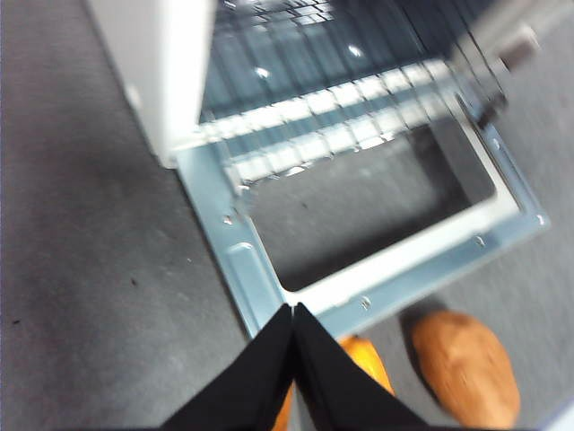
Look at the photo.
Comparing the point at column 238, row 80 with the point at column 50, row 157, the nearer to the camera is the point at column 50, row 157.
The point at column 333, row 173 sits 37.2 cm from the camera.
Of the point at column 28, row 77 and the point at column 492, row 43, the one in front from the camera's view is the point at column 28, row 77.
Between the point at column 266, row 23 and the point at column 97, row 338, the one lying at greater depth is the point at column 266, row 23.
The 3D distance between the point at column 238, row 80 and the point at column 266, row 23 comes to 7.1 cm.
